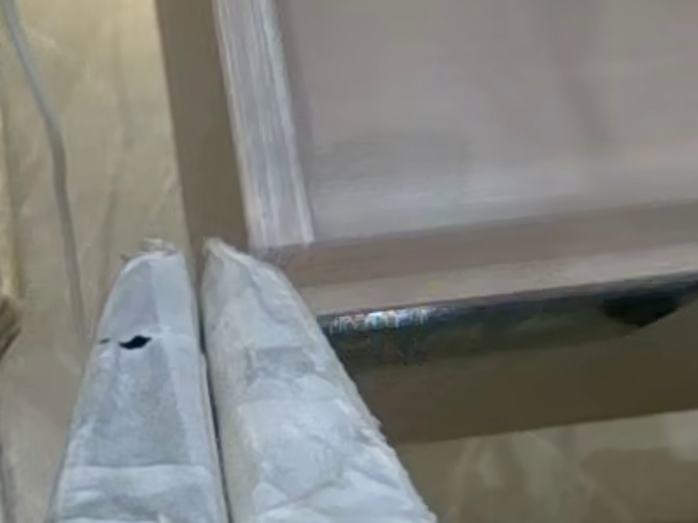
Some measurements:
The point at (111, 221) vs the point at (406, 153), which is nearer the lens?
the point at (406, 153)
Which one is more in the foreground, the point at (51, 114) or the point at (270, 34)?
the point at (270, 34)
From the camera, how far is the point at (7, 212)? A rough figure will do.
about 665 mm
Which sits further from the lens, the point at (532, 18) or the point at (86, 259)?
the point at (86, 259)
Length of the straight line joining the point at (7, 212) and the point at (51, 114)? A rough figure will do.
about 79 mm
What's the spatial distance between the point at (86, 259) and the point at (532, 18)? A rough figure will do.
about 320 mm
